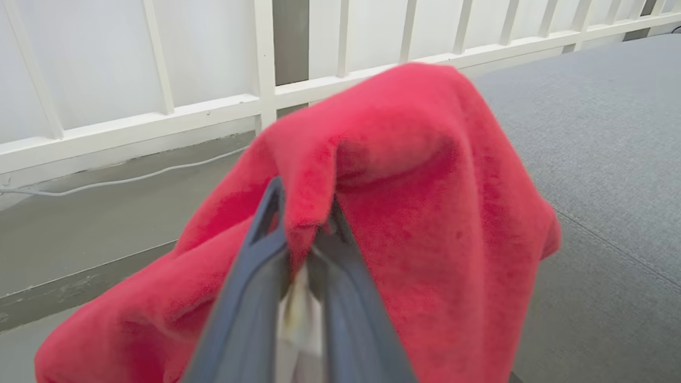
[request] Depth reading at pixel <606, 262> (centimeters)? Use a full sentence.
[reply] In this image, the depth of pixel <606, 262> is roughly 39.7 cm.
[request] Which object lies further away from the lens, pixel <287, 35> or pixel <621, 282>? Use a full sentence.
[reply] Given pixel <287, 35> and pixel <621, 282>, the farther one from the lens is pixel <287, 35>.
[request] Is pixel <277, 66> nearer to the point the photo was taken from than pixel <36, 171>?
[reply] no
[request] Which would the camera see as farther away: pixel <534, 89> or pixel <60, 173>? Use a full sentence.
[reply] In terms of distance to the camera, between pixel <534, 89> and pixel <60, 173> the larger belongs to pixel <60, 173>.
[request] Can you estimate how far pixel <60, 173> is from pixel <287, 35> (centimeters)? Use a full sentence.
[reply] The segment joining pixel <287, 35> and pixel <60, 173> has a length of 65.3 cm.
